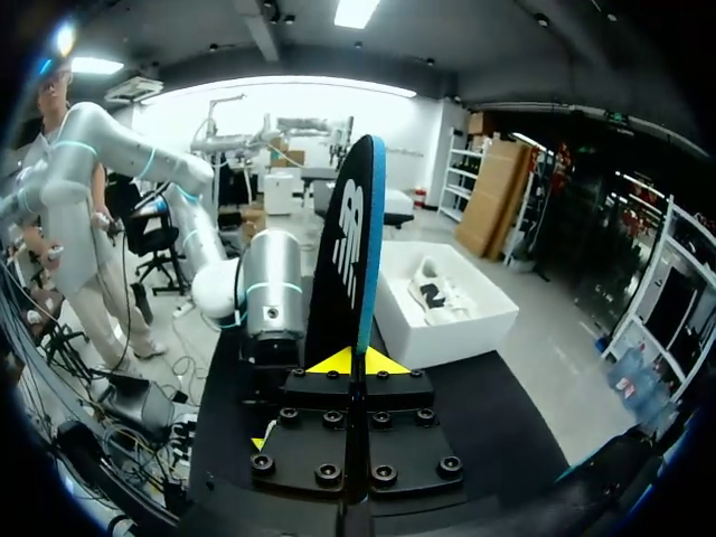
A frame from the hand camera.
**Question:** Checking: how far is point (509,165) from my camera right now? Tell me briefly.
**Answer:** It's roughly 2.53 metres from the lens.

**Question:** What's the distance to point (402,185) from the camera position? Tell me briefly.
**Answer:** Approximately 4.62 metres.

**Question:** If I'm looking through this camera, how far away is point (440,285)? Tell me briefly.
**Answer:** Close to 0.64 metres.

